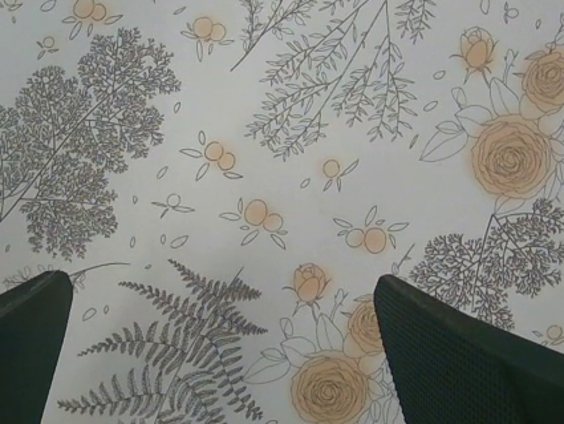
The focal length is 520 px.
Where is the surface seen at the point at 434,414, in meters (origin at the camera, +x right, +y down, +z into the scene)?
(0.031, 0.042, 0.111)

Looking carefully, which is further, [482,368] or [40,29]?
[40,29]

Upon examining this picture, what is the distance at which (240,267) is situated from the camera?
0.261m

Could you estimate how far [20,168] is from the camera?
25.0 centimetres

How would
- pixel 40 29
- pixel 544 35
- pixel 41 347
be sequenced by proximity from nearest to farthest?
pixel 41 347 < pixel 40 29 < pixel 544 35

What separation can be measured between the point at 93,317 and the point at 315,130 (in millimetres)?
146

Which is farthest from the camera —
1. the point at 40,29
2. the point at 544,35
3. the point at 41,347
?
the point at 544,35

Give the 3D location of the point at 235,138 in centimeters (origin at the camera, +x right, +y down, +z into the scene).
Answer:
(-2.3, -3.6, 25.8)

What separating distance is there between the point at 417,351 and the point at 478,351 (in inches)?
1.12

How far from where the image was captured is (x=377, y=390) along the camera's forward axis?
27.0 centimetres

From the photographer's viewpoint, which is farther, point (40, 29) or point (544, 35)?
point (544, 35)

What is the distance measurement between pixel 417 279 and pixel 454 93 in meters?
0.093

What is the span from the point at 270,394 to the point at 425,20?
201mm

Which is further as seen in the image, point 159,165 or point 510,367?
point 159,165

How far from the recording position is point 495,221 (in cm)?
27.1

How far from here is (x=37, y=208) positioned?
0.251 metres

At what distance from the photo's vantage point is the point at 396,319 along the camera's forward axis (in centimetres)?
13.5

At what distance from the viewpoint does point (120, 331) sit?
258 mm

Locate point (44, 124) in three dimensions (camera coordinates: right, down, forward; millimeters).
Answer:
(-119, -44, 250)

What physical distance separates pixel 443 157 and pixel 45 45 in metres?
0.205

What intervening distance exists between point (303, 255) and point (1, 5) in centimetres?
19.5

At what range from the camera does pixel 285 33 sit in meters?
0.258

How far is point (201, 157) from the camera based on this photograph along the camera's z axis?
257mm
